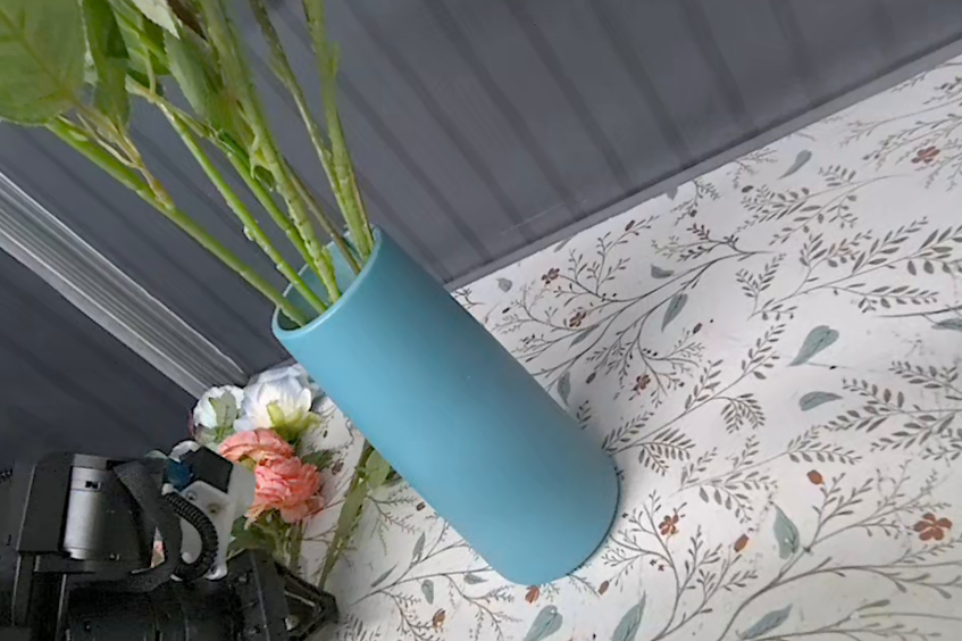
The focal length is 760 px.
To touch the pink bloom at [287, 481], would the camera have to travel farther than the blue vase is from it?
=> Yes
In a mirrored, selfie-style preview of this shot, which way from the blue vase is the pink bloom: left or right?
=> Right
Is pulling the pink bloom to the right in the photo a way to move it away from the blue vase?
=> No
